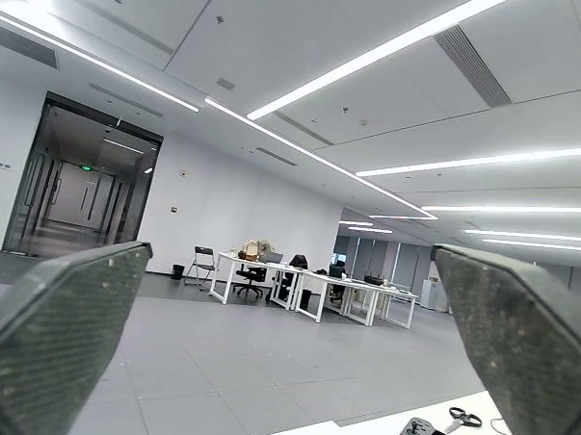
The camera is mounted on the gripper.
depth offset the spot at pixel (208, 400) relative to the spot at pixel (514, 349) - 164 centimetres
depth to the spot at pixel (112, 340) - 8 centimetres
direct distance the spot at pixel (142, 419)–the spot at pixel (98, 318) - 181 centimetres
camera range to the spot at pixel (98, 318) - 7 centimetres
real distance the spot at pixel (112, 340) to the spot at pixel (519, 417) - 10 centimetres
